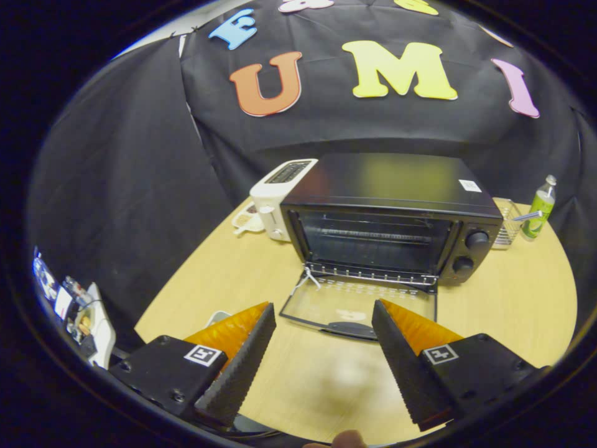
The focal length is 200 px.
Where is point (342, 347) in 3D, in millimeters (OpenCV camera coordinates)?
(61, 220, 256)

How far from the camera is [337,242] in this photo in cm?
41.3

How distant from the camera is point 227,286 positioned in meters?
0.438

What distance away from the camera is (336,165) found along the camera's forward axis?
15.16 inches

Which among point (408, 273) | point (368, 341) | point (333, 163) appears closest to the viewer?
point (368, 341)

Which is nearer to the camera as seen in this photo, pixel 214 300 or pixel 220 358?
pixel 220 358

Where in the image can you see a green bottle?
[538,203]

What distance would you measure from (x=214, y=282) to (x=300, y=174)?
1.187ft

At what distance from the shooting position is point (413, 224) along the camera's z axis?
34.6 cm

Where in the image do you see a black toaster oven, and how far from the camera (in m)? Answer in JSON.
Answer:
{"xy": [394, 211], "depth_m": 0.230}

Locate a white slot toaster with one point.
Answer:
[280,196]

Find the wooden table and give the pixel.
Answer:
(518, 311)

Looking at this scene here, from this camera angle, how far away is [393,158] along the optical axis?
36.0cm

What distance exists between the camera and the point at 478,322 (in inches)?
7.65

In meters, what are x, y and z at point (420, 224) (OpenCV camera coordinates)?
(0.232, 0.000, 0.342)

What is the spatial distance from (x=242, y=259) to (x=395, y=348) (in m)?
0.467

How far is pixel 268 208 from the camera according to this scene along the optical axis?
437mm

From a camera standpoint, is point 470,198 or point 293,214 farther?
point 293,214

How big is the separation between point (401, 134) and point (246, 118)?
1.857ft

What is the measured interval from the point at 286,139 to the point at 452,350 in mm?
764

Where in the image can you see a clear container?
(506, 224)

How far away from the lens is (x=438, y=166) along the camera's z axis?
299 millimetres
